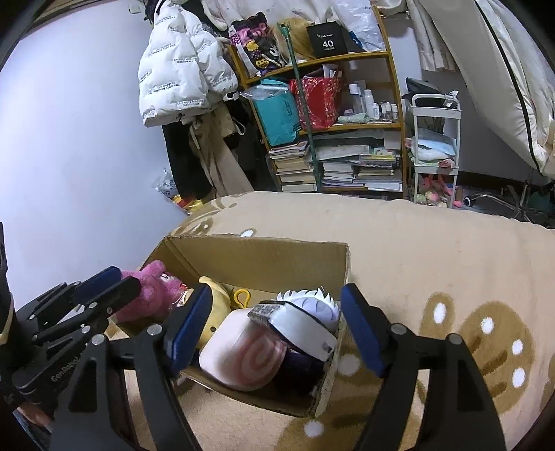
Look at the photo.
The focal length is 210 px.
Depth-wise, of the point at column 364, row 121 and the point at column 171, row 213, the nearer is the point at column 364, row 121.
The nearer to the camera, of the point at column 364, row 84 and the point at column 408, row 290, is the point at column 408, row 290.
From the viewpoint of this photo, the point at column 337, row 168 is 1.008 m away.
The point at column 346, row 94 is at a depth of 0.852 m.
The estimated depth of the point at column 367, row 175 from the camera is 0.975 m.
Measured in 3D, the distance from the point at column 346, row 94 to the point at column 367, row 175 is 0.422 m.
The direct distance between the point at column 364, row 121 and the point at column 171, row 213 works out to 1.199 m.
